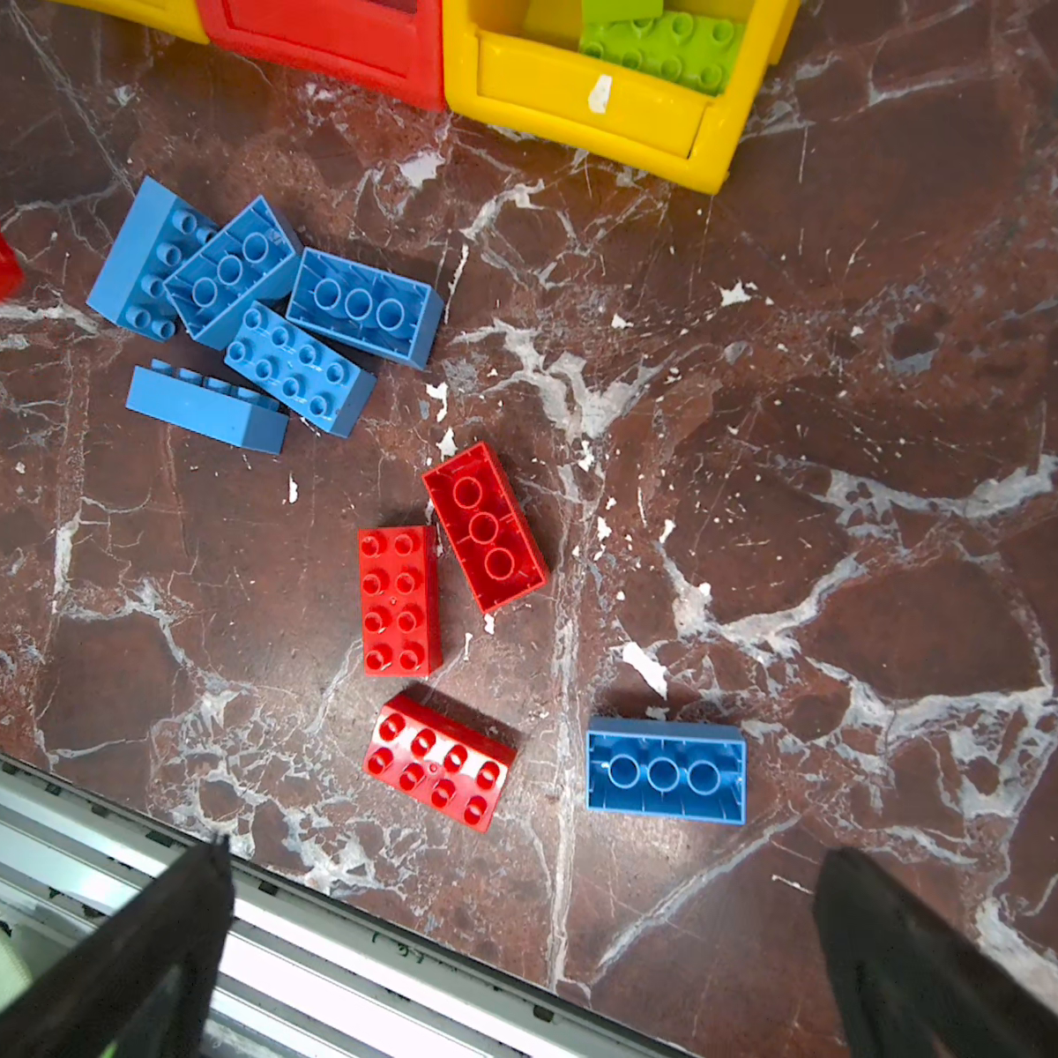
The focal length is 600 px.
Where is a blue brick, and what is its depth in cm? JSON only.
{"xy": [663, 769], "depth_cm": 25.5}
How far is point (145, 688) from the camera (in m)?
0.319
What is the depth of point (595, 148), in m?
0.242
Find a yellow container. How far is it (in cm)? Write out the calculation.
Pixel: (522, 82)
Opposite edges: (446, 96), (754, 96)
Apparent size = 754 - 446 = 308 px
True size ≈ 12.0 cm
Distance from the camera = focal length * true size / apparent size = 600 * 12.0 / 308 = 23.4 cm
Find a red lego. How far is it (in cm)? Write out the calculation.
Pixel: (434, 758)
Opposite edges: (376, 730), (500, 793)
Apparent size = sqrt((500 - 376)^2 + (793 - 730)^2) = 139 px
True size ≈ 6.1 cm
Distance from the camera = focal length * true size / apparent size = 600 * 6.1 / 139 = 26.3 cm
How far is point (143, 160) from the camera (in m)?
0.314
